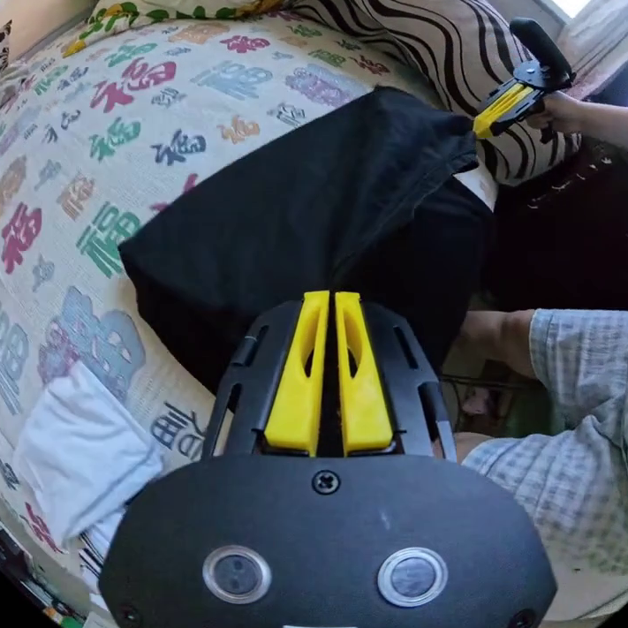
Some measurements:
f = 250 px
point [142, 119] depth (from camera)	31cm
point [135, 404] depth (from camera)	27cm
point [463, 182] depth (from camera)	47cm
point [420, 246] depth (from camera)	39cm
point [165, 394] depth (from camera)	28cm
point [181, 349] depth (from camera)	29cm
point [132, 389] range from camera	27cm
